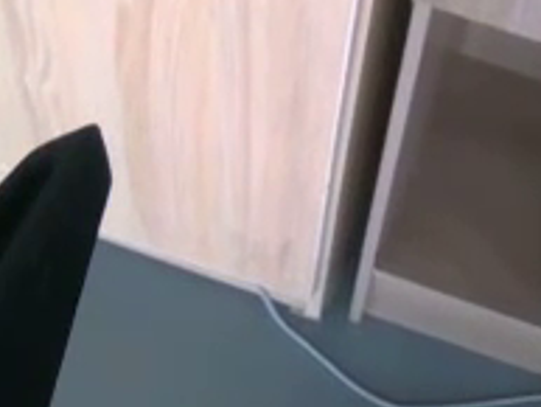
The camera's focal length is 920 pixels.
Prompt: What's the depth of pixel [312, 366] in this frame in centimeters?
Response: 115.1 centimeters.

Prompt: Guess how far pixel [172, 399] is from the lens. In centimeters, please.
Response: 111.9 centimeters.

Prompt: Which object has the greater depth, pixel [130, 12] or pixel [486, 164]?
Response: Pixel [486, 164].

